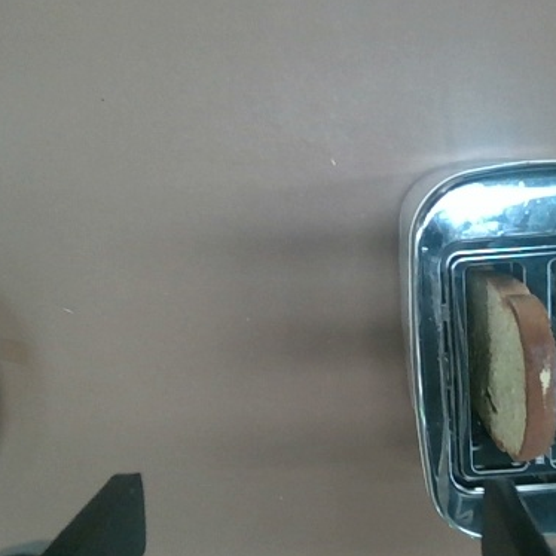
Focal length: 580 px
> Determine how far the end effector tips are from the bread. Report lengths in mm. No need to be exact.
194 millimeters
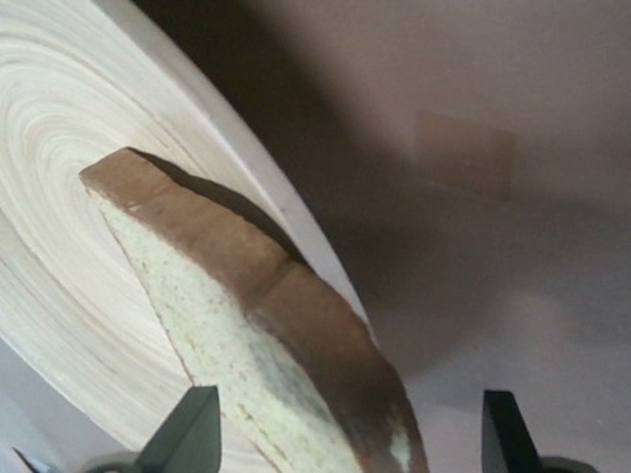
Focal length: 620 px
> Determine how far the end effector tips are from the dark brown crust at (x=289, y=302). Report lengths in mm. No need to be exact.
37 millimeters
